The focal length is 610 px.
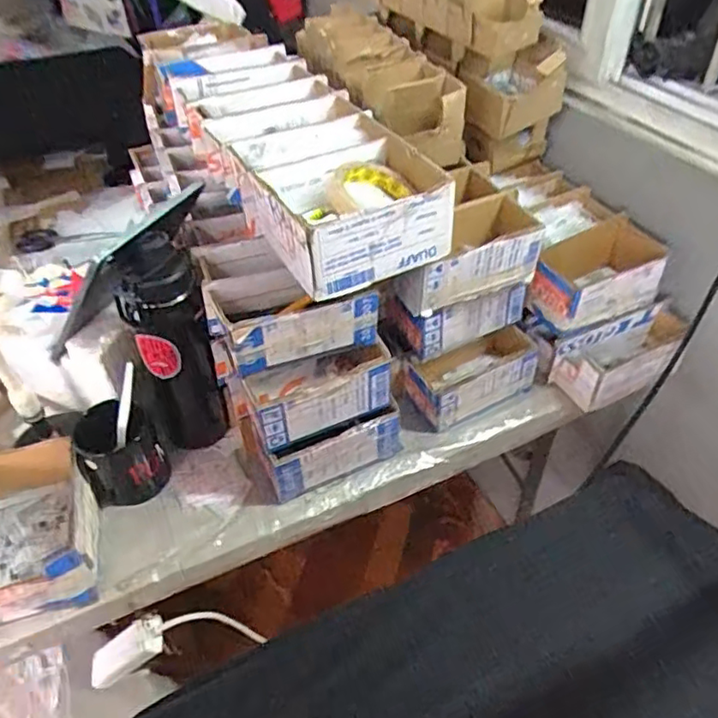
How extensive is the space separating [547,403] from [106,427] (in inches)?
21.56

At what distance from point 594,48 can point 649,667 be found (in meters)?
0.73

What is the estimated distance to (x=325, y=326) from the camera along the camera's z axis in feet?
1.98

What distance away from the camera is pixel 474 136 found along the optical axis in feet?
3.09

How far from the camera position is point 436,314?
0.70 metres

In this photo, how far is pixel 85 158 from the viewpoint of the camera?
4.715 feet

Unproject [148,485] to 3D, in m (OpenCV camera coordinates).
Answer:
(-0.247, 0.148, 0.716)

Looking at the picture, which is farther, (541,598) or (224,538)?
(224,538)

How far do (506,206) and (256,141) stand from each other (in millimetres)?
294

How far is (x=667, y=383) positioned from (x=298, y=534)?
49.0 centimetres

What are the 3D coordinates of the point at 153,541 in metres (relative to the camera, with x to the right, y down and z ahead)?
(-0.225, 0.200, 0.670)

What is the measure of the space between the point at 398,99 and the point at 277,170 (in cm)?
21.6

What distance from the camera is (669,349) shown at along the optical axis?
0.76 meters

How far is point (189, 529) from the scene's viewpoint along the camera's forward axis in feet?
2.23

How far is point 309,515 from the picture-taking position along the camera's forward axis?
693 millimetres

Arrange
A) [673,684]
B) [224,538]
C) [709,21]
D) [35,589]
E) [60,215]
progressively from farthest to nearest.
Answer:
[60,215]
[709,21]
[224,538]
[35,589]
[673,684]

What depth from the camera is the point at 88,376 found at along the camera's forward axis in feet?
2.39

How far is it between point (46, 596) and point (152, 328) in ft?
0.93

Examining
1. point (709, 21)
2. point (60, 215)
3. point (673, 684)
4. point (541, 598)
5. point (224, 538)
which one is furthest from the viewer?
point (60, 215)

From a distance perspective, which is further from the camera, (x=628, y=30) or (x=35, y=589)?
(x=628, y=30)

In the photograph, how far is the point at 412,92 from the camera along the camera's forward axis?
0.73 meters

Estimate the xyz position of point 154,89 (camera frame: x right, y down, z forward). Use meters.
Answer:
(-0.319, -0.420, 0.953)

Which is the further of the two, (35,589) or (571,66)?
(571,66)
